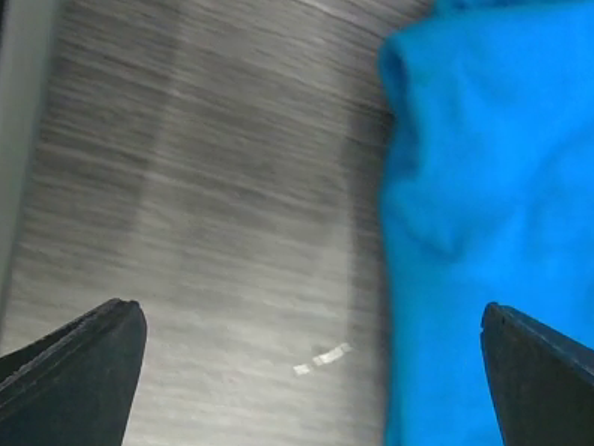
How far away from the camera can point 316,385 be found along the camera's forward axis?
0.702 ft

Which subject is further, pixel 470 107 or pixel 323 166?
pixel 323 166

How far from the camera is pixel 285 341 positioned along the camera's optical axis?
20.8 centimetres

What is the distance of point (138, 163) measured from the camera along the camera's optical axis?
18.6cm

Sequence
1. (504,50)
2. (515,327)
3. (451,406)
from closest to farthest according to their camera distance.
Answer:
(515,327), (504,50), (451,406)

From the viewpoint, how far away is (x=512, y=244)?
0.616ft

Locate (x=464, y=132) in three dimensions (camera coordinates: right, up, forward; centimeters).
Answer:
(4.9, 2.7, 17.1)

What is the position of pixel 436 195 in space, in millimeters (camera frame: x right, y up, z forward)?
(43, 8, 179)

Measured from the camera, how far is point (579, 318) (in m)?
0.19

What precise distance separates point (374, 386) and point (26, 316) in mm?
123

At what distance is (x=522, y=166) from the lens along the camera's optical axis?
7.24 inches

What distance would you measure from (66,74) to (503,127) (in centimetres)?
13.1

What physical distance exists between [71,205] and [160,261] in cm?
3.2

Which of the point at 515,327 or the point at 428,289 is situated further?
the point at 428,289

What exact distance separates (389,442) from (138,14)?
171 millimetres

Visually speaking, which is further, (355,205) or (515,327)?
(355,205)

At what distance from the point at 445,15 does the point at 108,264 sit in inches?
5.02

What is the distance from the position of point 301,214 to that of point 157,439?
0.309ft

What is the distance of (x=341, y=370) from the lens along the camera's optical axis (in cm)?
21.5

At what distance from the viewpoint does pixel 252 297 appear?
0.20 m

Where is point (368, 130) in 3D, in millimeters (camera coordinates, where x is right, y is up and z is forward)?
(24, 31, 197)

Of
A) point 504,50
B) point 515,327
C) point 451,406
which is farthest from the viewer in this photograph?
point 451,406

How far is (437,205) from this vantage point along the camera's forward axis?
0.593ft
